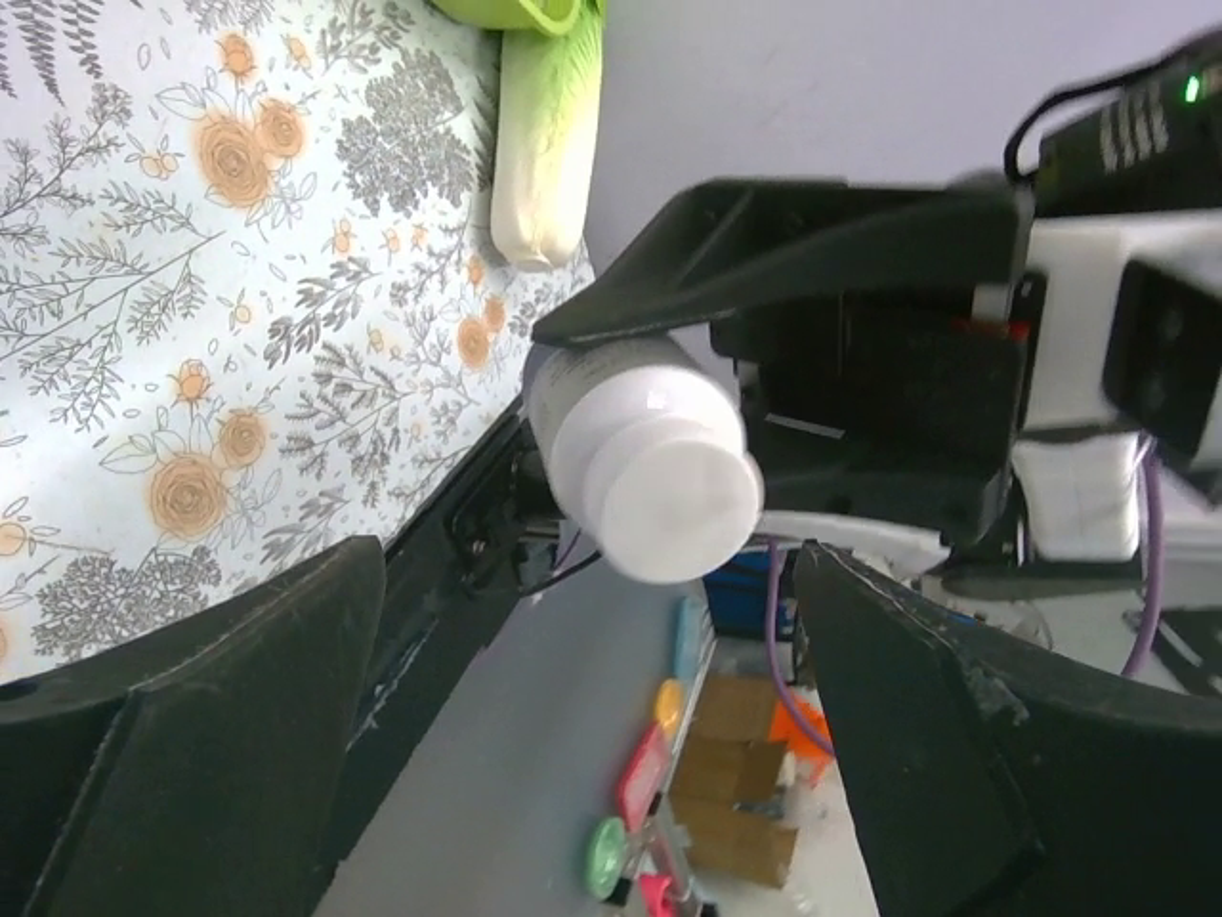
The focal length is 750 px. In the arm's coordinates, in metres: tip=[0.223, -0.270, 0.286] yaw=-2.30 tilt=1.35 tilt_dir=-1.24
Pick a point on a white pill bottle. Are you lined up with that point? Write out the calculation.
White pill bottle: pixel (638, 434)
Going straight down, the gripper lands: left of the picture
Offset right in the picture ≈ 0.016 m
Offset up in the picture ≈ 0.026 m
Picture right, in the arm's axes = (cos(yaw), sin(yaw)) = (cos(-2.30), sin(-2.30)) = (-0.666, -0.746)
Picture up, in the arm's axes = (-sin(yaw), cos(yaw)) = (0.746, -0.666)
Move = offset right × picture right + offset up × picture up = 0.016 × (-0.666, -0.746) + 0.026 × (0.746, -0.666) = (0.009, -0.029) m
Goal = tip + move = (0.223, -0.270) + (0.009, -0.029) = (0.232, -0.299) m
Length of the move = √(0.009² + (-0.029)²) = 0.030 m
Lined up (within 0.02 m)? 0.030 ≥ 0.02, so no
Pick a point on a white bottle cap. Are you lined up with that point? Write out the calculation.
White bottle cap: pixel (673, 497)
Going straight down, the gripper lands: left of the picture
Offset right in the picture ≈ 0.021 m
Offset up in the picture ≈ 0.013 m
Picture right, in the arm's axes = (cos(yaw), sin(yaw)) = (cos(-2.30), sin(-2.30)) = (-0.666, -0.746)
Picture up, in the arm's axes = (-sin(yaw), cos(yaw)) = (0.746, -0.666)
Move = offset right × picture right + offset up × picture up = 0.021 × (-0.666, -0.746) + 0.013 × (0.746, -0.666) = (-0.004, -0.024) m
Goal = tip + move = (0.223, -0.270) + (-0.004, -0.024) = (0.219, -0.294) m
Length of the move = √((-0.004)² + (-0.024)²) = 0.024 m
Lined up (within 0.02 m)? 0.024 ≥ 0.02, so no
